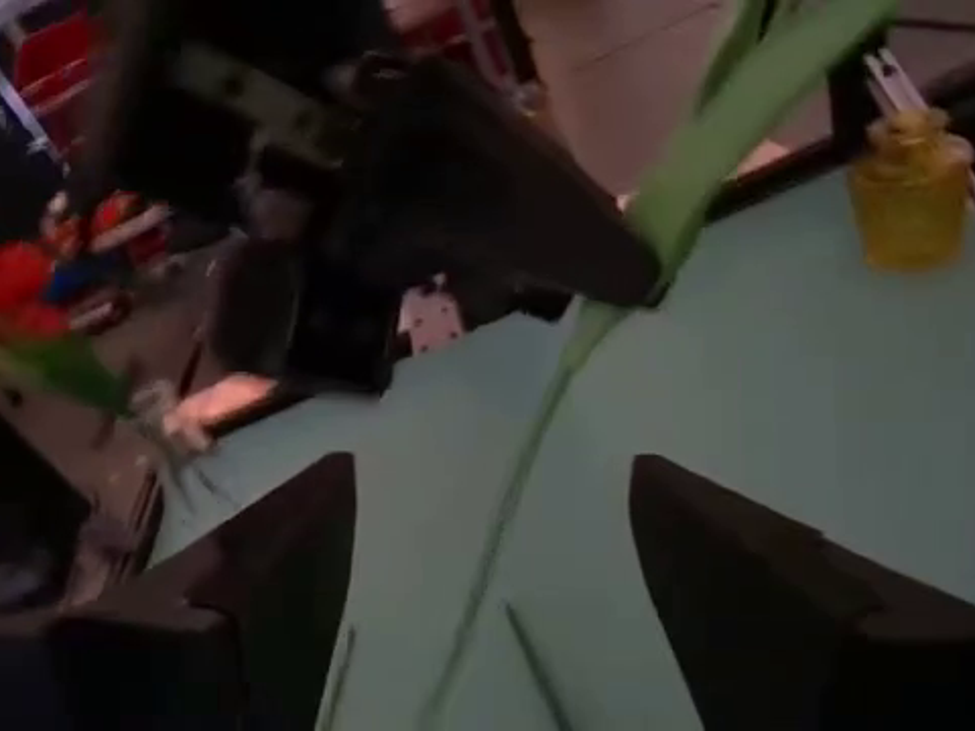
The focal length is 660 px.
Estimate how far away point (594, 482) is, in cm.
43.9
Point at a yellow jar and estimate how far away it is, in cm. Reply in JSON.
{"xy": [913, 173], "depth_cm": 44.2}
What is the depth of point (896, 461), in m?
0.362
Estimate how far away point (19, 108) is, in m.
3.589
